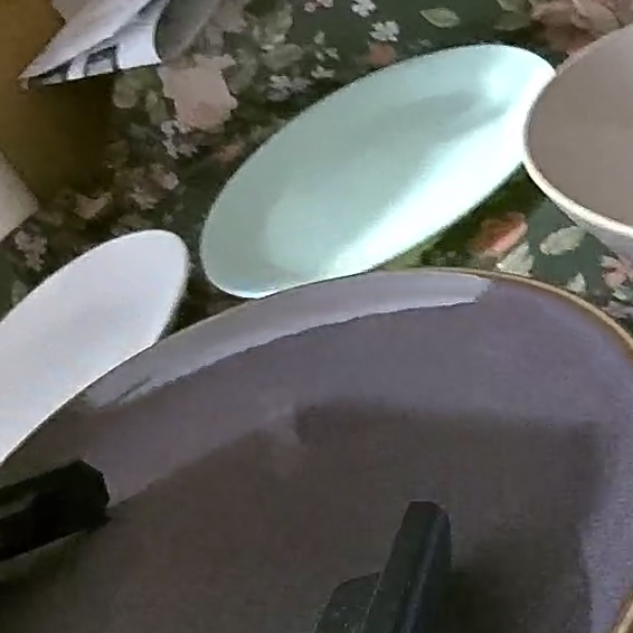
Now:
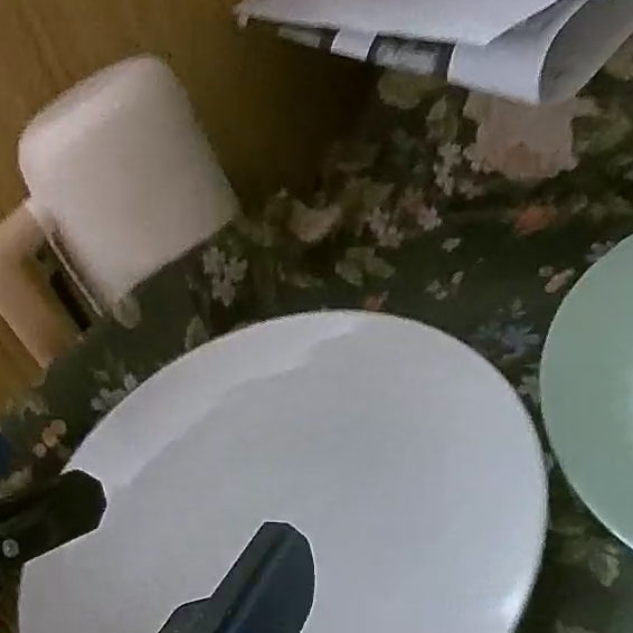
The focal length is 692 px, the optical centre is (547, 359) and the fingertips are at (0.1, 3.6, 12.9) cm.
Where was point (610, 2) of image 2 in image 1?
out of view
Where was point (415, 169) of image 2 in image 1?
[153, 149]
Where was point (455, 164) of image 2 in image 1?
[172, 135]
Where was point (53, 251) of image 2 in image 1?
out of view
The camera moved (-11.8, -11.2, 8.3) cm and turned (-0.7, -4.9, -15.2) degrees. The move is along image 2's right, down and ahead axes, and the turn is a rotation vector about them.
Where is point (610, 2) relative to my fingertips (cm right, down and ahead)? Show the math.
In image 1: out of view, so can't triangulate
Depth ≈ 20.6 cm
Right of the camera ≈ 2.1 cm
Down from the camera ≈ -11.8 cm
From the fingertips = (right, down, depth) - fingertips = (2.1, -11.8, 20.6) - (0.1, 3.6, 12.9) = (2.0, -15.4, 7.7) cm
Between the fingers? no
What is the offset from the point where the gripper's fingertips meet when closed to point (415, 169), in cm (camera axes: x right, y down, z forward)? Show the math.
In image 1: (153, 149)
Lens distortion: too large to triangulate
Depth ≈ 32.9 cm
Right of the camera ≈ -6.5 cm
Down from the camera ≈ -9.4 cm
From the fingertips = (right, down, depth) - fingertips = (-6.5, -9.4, 32.9) - (0.1, 3.6, 12.9) = (-6.6, -13.0, 20.0) cm
Between the fingers? no
